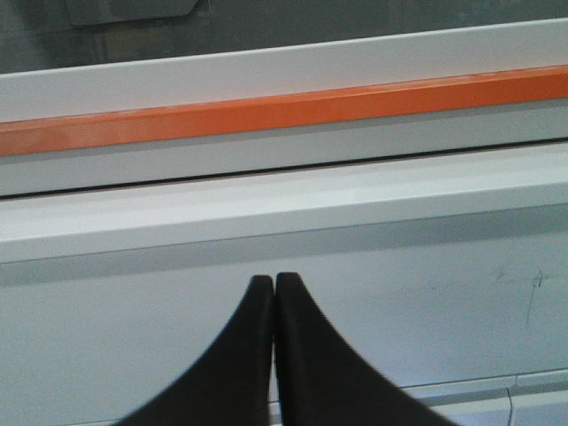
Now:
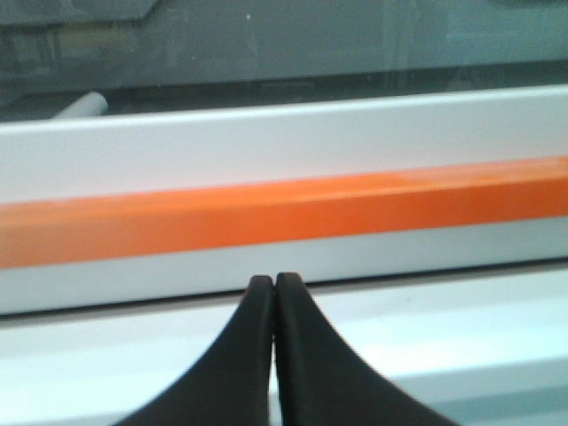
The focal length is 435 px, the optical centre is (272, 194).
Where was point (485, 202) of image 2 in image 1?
[426, 97]
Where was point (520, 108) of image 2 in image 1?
[449, 40]
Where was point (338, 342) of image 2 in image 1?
on the gripper
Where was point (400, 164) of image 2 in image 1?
[375, 78]
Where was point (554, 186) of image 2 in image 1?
[470, 87]
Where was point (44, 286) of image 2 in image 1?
[165, 155]
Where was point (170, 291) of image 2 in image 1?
[236, 161]
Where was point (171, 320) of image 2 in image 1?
[237, 179]
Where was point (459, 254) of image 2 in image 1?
[417, 138]
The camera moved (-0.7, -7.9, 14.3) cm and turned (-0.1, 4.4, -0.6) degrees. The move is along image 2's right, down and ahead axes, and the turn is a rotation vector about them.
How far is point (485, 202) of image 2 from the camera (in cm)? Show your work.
Match in image 1: (426, 97)
Lens distortion: small
Without the rotation = (426, 97) rotated by (0.1, -4.4, 0.6) degrees = (390, 100)
Parallax in y = 100 − 202 = -102 px
Pixels from centre = 100 − 194 = -94 px
Depth = (focal length × move down − pixels from centre × move ahead) / parallax = (435 × (-7.9) − (-94) × 14.3) / (-102) = (-3436.5 − (-1344.2)) / (-102) = -2092.3 / (-102) = 20.5 cm
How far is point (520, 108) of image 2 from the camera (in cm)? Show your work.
Match in image 1: (449, 40)
Lens distortion: small
Without the rotation = (449, 40) rotated by (0.1, -4.4, 0.6) degrees = (413, 45)
Parallax in x = 413 − 520 = -107 px
Pixels from centre = 413 − 272 = 141 px
Depth = (focal length × move right − pixels from centre × move ahead) / parallax = (435 × (-0.7) − 141 × 14.3) / (-107) = (-304.5 − 2016.3) / (-107) = -2320.8 / (-107) = 21.7 cm
